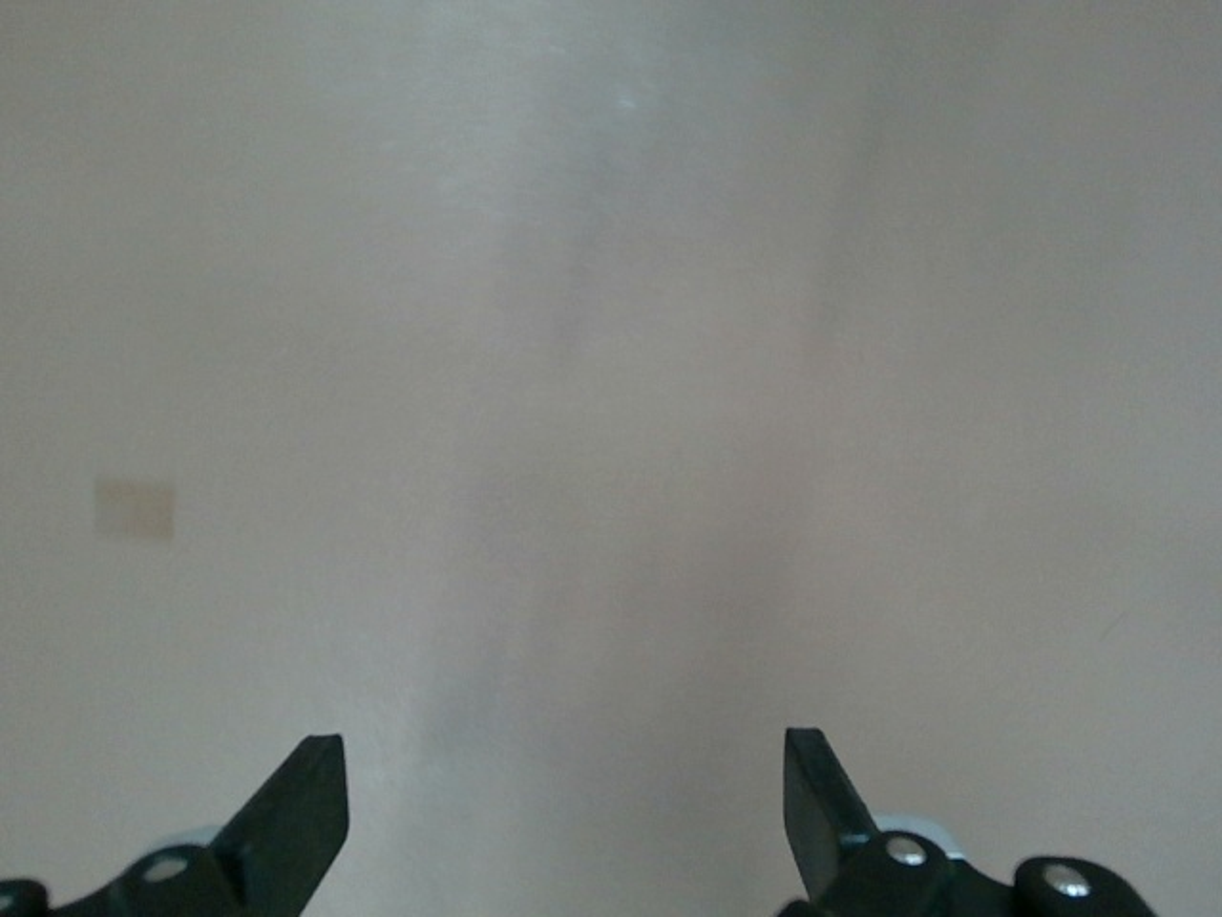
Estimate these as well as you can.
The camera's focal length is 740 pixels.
1. How much is the width of the small pale scrap in cm?
roughly 2.9 cm
